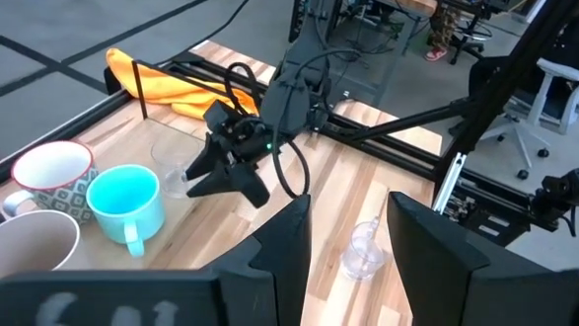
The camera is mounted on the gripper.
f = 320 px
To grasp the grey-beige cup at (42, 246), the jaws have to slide left.
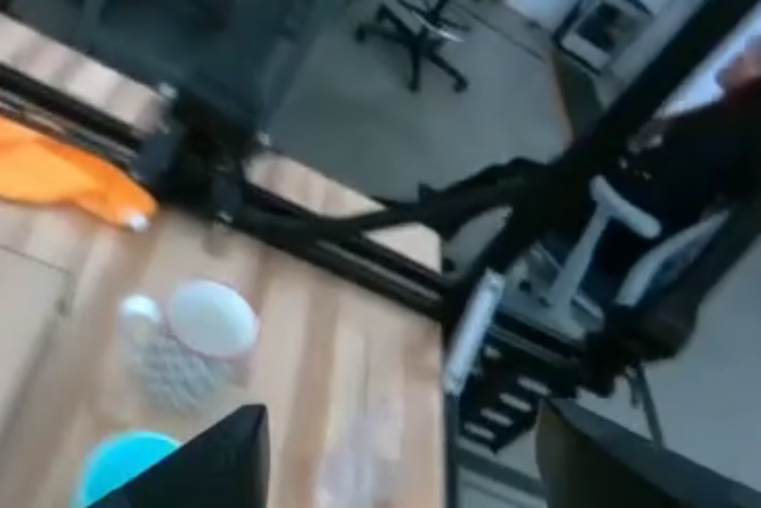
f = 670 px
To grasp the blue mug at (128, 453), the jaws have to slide left.
